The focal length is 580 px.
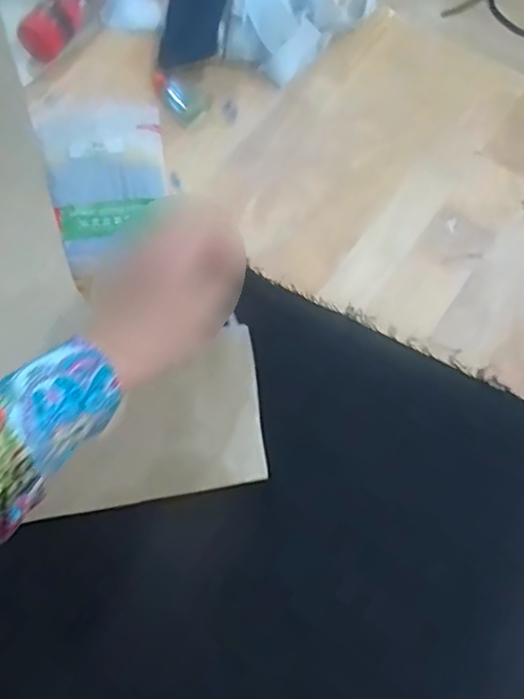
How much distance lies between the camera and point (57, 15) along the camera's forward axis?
1.817 ft

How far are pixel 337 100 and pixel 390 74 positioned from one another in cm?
6.7

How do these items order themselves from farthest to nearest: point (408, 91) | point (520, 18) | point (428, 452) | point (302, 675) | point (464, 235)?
1. point (520, 18)
2. point (408, 91)
3. point (464, 235)
4. point (428, 452)
5. point (302, 675)

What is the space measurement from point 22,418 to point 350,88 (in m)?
0.451

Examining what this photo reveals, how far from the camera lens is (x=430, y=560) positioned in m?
0.388

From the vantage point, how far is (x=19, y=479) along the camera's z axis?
0.309 metres

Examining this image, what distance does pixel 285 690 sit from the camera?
0.364 m

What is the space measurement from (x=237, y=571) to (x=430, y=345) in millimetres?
219

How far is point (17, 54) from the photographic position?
1.811ft

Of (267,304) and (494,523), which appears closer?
(494,523)

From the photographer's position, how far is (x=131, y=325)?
13.99 inches

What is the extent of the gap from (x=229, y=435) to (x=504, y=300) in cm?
26.8

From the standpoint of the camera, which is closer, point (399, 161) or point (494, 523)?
point (494, 523)

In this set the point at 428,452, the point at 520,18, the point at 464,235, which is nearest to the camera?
the point at 428,452

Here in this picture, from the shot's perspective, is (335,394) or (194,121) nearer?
(335,394)

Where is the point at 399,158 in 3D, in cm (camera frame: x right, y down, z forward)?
(12.9, -17.9, 54.1)

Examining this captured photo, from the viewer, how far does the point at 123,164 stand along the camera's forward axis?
1.637ft

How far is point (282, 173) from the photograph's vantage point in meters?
0.527

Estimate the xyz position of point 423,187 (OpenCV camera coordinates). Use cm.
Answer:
(14.7, -14.8, 52.9)

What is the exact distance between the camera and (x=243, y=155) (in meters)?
0.528

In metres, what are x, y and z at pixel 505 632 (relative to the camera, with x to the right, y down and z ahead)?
(0.157, 0.182, 0.382)

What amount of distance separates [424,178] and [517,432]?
0.801 ft

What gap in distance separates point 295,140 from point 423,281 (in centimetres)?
18.1
